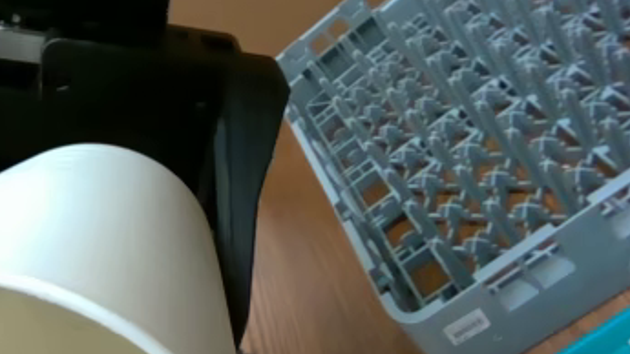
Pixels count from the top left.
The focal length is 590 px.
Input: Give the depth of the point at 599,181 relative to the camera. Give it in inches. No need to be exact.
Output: around 21 inches
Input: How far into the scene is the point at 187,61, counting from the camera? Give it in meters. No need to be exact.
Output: around 0.16 meters
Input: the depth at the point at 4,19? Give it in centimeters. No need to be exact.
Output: around 15 centimeters
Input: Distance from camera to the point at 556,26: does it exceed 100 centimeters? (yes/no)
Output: no
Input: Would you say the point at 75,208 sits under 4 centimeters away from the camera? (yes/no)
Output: no
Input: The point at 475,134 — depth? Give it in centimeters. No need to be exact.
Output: around 66 centimeters
